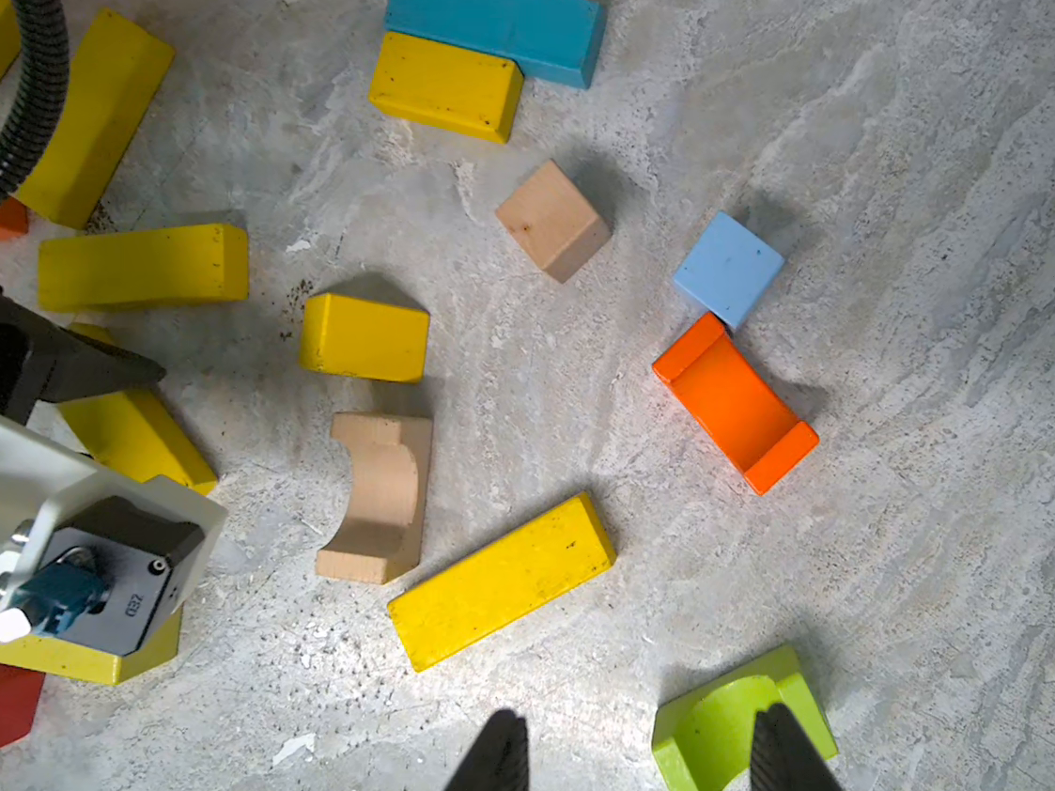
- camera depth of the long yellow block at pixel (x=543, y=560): 251 millimetres.
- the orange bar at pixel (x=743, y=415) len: 60 millimetres.
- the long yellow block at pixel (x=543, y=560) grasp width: 29 millimetres.
